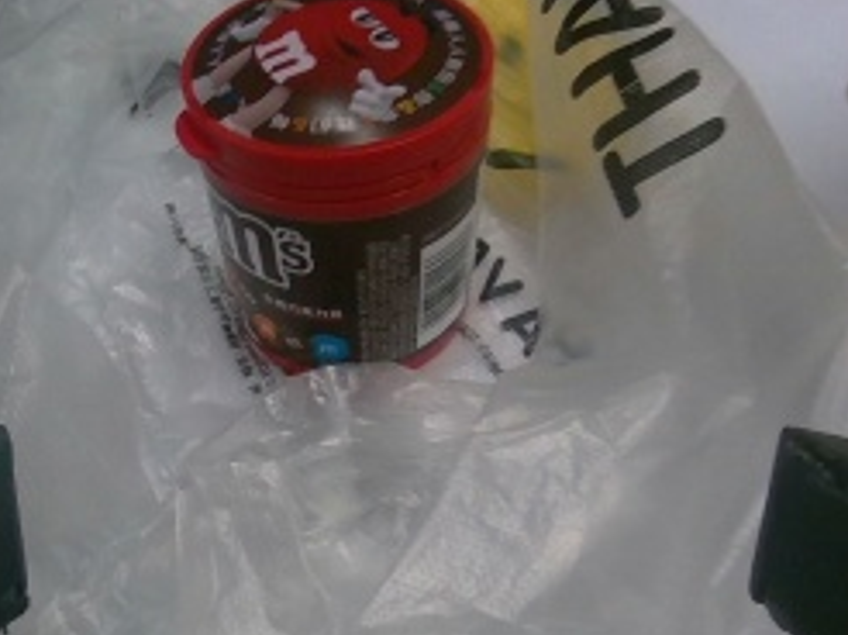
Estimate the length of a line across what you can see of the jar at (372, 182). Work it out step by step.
Actual size ≈ 5.6 cm
Edges: (208, 182), (477, 182)
Apparent size = 477 - 208 = 269 px
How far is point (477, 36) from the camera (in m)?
0.15
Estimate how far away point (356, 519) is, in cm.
14.7
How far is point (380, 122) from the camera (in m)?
0.14
